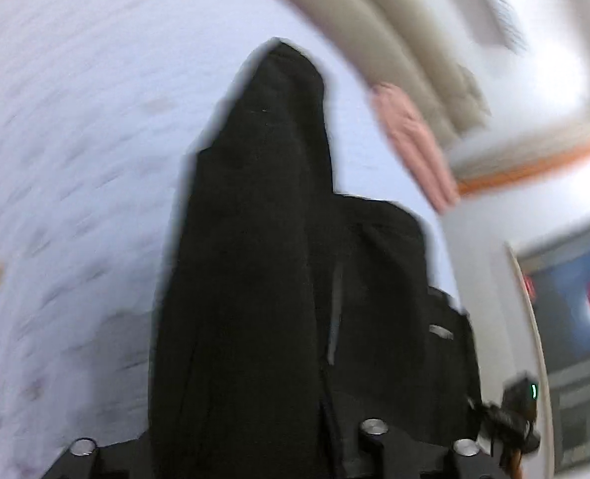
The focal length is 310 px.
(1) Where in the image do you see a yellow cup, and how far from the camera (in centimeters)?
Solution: not visible
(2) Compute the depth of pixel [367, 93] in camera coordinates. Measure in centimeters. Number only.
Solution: 158
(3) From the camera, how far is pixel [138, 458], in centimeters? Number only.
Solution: 6
